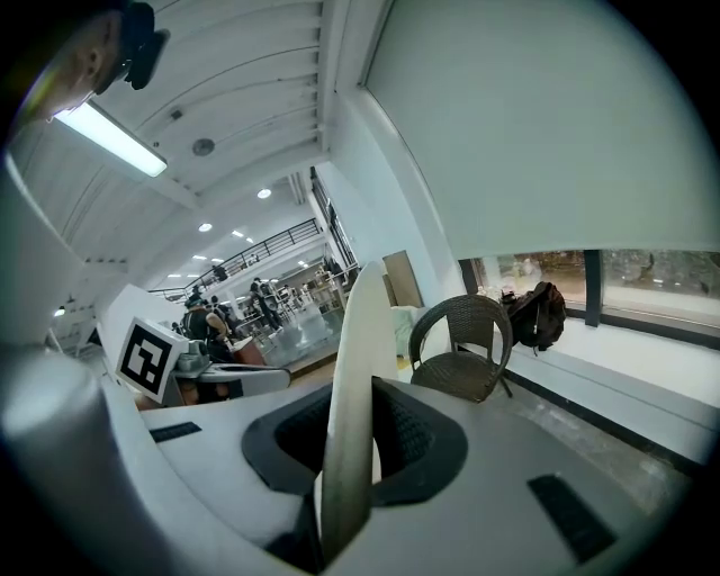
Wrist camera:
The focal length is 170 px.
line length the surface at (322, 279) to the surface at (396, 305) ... 86.2 inches.
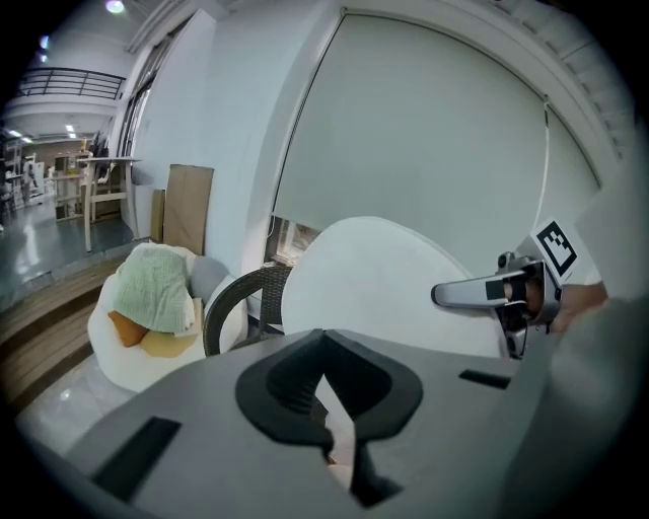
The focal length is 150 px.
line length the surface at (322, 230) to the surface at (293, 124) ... 28.0 inches.
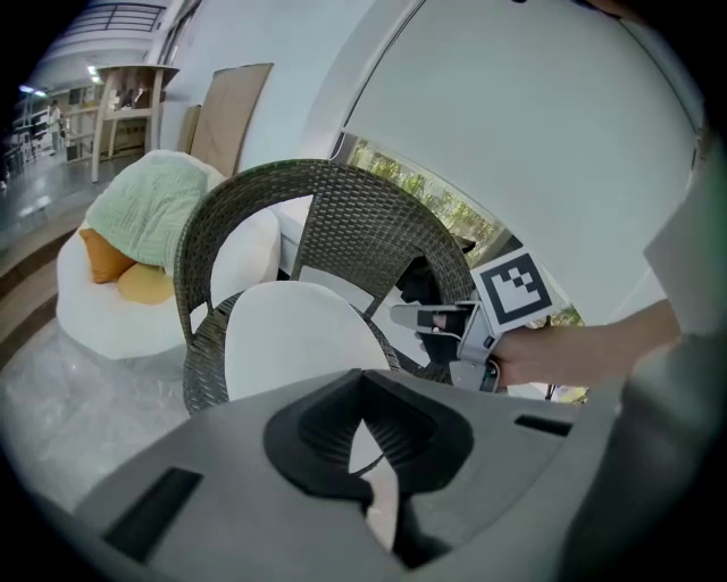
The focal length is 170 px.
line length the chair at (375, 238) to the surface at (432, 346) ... 11.3 inches.
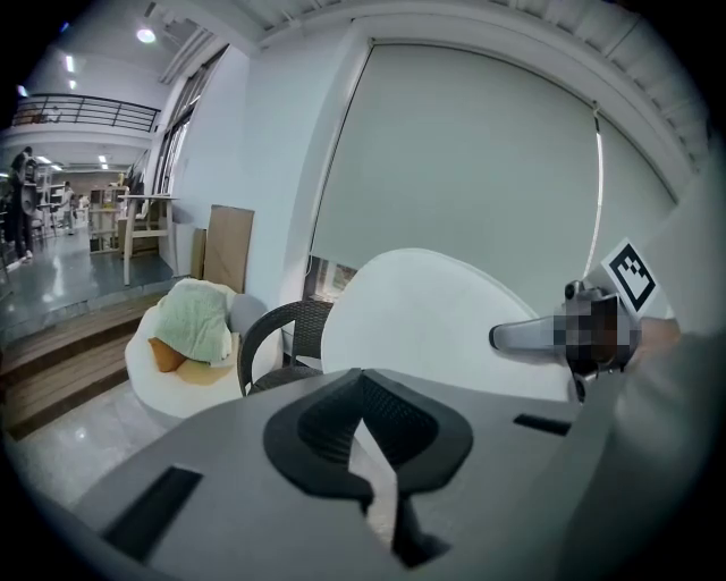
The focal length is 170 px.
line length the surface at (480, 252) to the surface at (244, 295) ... 60.6 inches.
